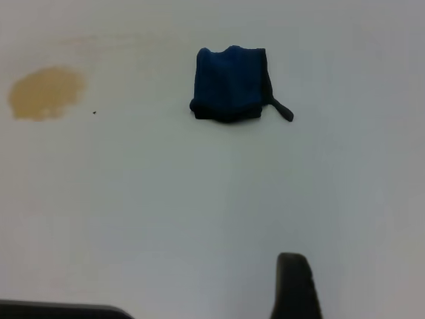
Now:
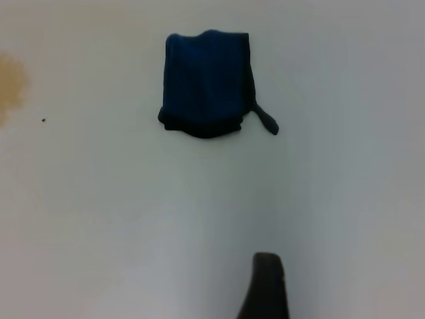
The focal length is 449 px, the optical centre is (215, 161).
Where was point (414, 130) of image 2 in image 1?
[416, 117]
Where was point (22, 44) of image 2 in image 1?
[80, 60]
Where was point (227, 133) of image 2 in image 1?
[249, 119]
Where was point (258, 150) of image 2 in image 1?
[276, 133]
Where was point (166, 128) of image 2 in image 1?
[196, 117]
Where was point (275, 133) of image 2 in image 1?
[290, 120]
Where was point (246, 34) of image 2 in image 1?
[263, 49]
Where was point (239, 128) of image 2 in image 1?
[259, 116]
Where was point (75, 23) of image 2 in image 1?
[123, 46]
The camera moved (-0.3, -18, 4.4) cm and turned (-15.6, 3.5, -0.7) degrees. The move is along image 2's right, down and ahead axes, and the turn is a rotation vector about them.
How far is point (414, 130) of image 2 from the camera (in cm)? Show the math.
Match in image 1: (416, 117)
Lens distortion: small
With the camera's turn undone = (416, 117) rotated by (15.6, -3.5, 0.7) degrees = (397, -8)
Shift in y = -8 - 130 = -138 px
Pixels from centre = -8 - 161 = -169 px
Depth = (focal length * move down - pixels from centre * move ahead) / shift = (449 * (-18) - (-169) * 4.4) / (-138) = (-8082 - (-743.6)) / (-138) = -7338.4 / (-138) = 53.2 cm
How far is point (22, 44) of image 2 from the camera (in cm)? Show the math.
Match in image 1: (80, 60)
Lens distortion: small
With the camera's turn undone = (80, 60) rotated by (15.6, -3.5, 0.7) degrees = (35, -87)
Shift in y = -87 - 44 = -131 px
Pixels from centre = -87 - 161 = -248 px
Depth = (focal length * move down - pixels from centre * move ahead) / shift = (449 * (-18) - (-248) * 4.4) / (-131) = (-8082 - (-1091.2)) / (-131) = -6990.8 / (-131) = 53.4 cm
